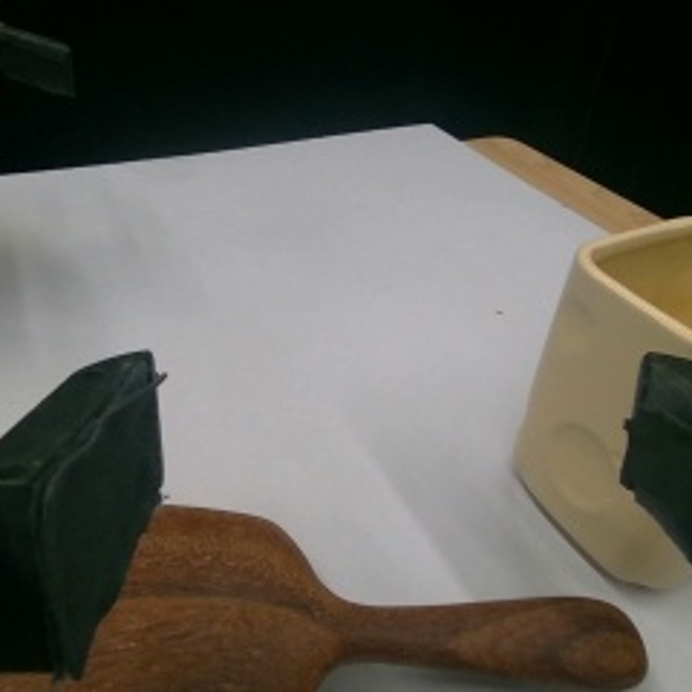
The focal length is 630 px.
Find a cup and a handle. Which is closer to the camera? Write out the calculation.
Cup: pixel (690, 289), depth ≈ 24.5 cm
Handle: pixel (546, 641), depth ≈ 18.9 cm
Comparison: 18.9 < 24.5
Answer: handle
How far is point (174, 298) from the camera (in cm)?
36.7
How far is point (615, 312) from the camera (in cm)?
19.3
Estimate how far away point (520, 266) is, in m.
0.415
